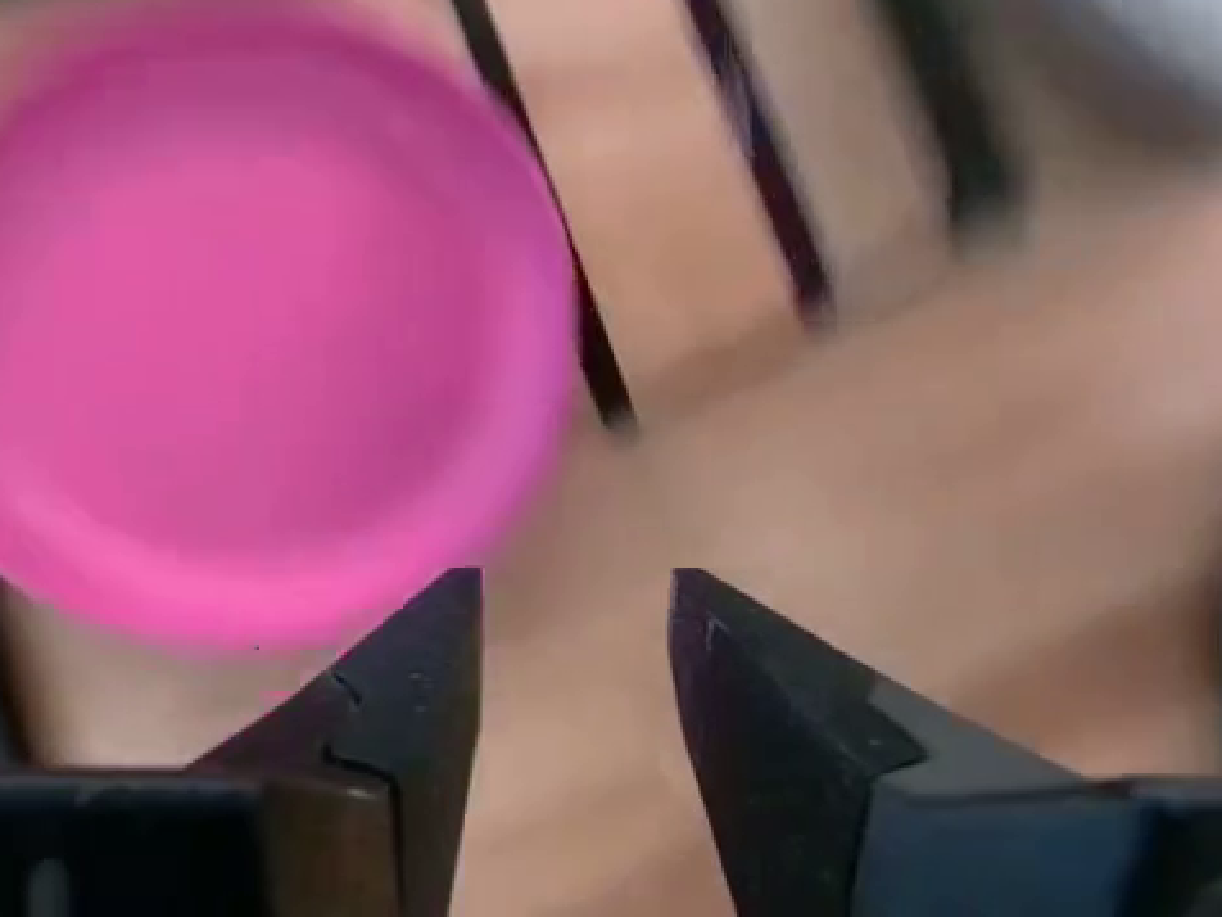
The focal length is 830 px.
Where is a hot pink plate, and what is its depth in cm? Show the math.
Pixel: (211, 317)
Edge pixels: (19, 587), (451, 71)
Span in the image = sqrt((451 - 19)^2 + (587 - 71)^2) = 673 px
True span: about 20.1 cm
Depth = focal length * true span / span in the image = 830 * 20.1 / 673 = 24.8 cm
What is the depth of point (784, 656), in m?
0.078
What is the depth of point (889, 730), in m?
0.064
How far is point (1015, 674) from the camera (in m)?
0.292
